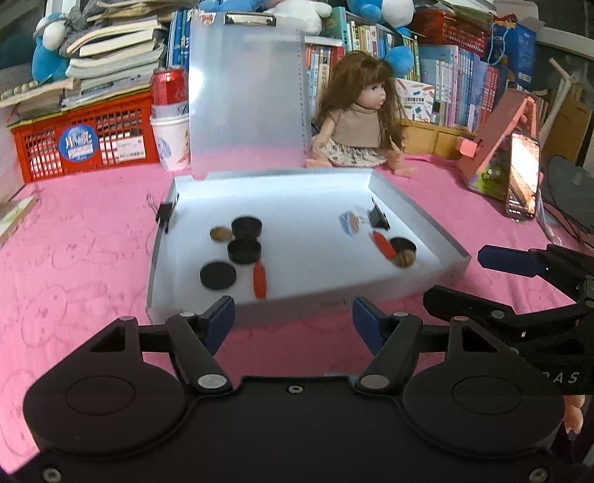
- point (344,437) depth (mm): 43
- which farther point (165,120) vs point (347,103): point (347,103)
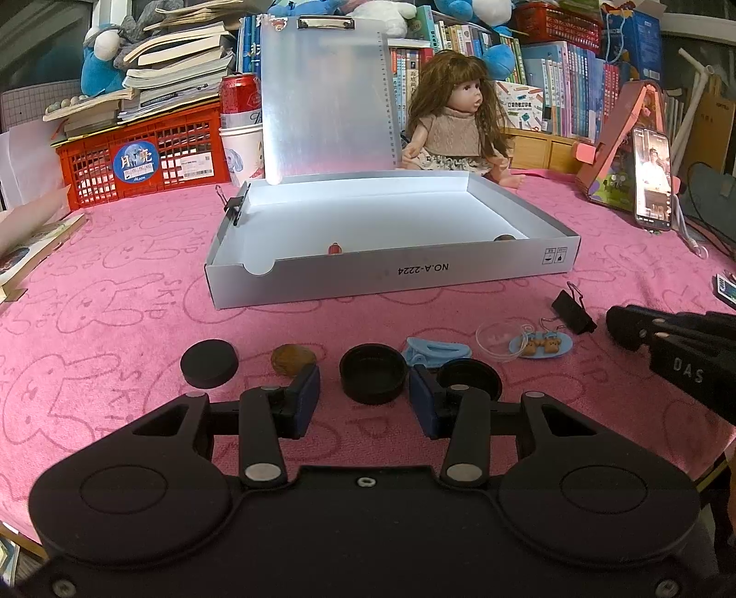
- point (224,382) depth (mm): 168
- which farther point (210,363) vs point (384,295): point (384,295)
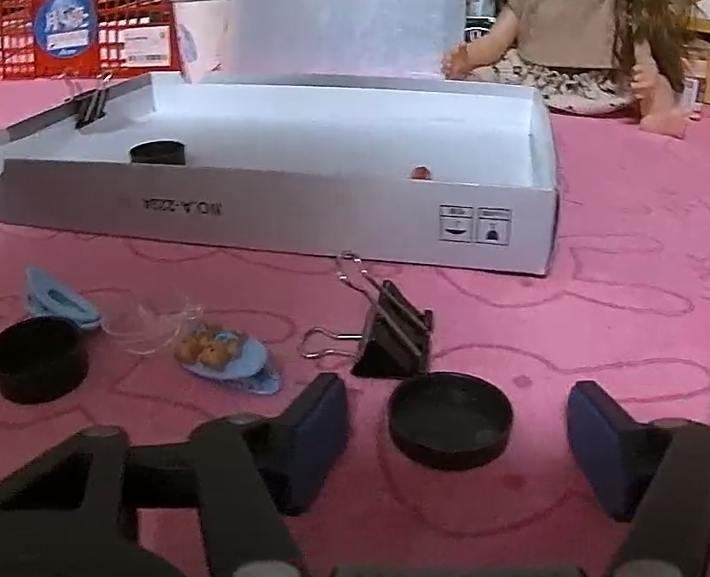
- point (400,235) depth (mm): 252
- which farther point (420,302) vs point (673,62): point (673,62)
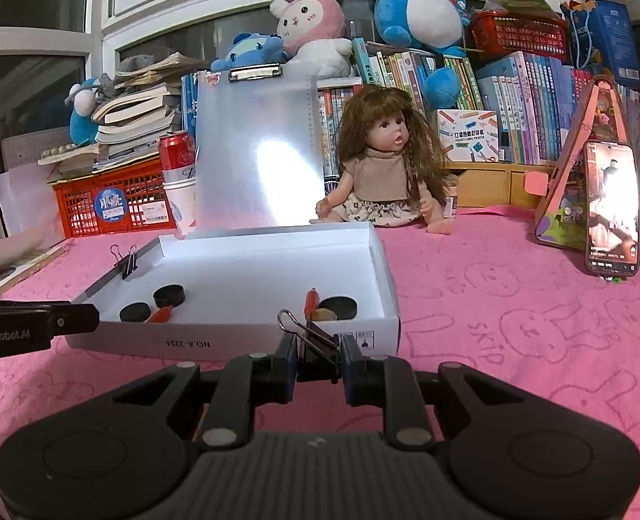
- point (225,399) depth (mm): 70
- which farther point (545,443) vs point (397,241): point (397,241)
